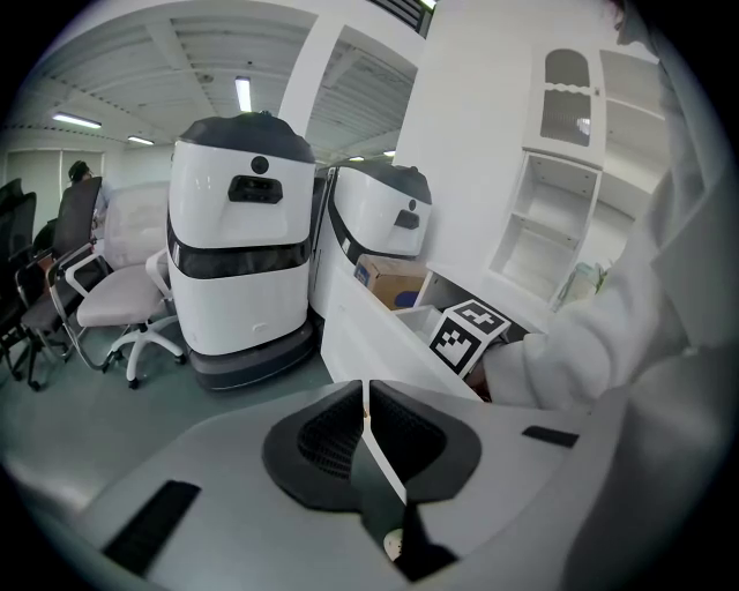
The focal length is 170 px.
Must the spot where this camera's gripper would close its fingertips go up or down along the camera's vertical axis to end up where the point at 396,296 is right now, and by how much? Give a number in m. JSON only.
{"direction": "up", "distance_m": 0.055}

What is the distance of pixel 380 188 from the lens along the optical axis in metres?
0.657

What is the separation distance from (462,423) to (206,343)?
0.793 meters

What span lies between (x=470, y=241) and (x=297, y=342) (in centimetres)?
106.2

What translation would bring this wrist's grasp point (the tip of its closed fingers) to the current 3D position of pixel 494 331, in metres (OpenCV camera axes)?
(0.137, -0.013, 0.060)

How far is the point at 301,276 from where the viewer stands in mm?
728

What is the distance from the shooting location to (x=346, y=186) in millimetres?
709

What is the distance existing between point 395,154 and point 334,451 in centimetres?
181.9

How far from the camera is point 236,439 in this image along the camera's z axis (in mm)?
44

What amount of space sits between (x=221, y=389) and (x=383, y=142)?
16.359ft

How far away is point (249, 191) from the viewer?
0.411 meters

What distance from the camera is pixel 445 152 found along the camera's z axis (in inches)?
35.32

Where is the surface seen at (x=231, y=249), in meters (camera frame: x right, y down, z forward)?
(-0.419, -0.146, 0.453)

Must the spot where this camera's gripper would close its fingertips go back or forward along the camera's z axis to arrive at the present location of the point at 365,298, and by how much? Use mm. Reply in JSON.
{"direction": "forward", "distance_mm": 109}

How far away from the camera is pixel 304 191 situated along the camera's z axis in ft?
1.809

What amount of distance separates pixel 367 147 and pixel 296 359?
506.0cm

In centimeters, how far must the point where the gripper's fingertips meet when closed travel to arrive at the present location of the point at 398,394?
2.8

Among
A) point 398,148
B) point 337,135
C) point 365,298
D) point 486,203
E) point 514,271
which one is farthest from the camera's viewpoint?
point 337,135

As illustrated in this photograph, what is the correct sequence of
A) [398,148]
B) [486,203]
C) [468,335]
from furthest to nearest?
[398,148], [486,203], [468,335]

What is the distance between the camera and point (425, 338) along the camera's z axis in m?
0.483

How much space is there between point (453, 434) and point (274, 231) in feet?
2.130

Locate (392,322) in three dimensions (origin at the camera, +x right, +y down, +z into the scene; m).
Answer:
(0.027, 0.028, 0.183)

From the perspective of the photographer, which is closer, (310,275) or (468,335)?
(468,335)

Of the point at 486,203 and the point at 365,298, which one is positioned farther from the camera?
the point at 486,203

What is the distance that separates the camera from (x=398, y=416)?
74 millimetres

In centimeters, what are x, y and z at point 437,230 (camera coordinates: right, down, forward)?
(45.1, -42.8, 103.6)
